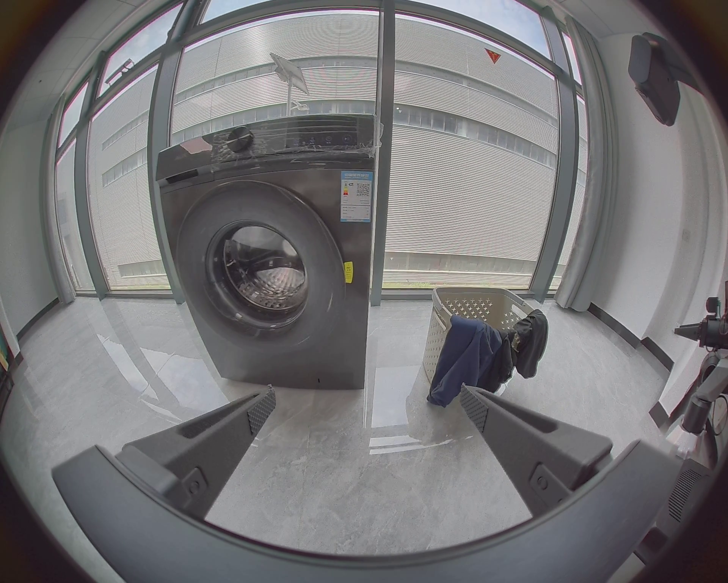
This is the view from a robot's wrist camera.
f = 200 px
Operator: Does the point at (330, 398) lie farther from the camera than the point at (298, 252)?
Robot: yes
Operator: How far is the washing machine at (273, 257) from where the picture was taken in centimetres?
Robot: 46.5
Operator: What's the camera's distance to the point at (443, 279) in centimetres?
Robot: 139.9
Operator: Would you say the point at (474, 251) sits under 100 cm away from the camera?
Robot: no
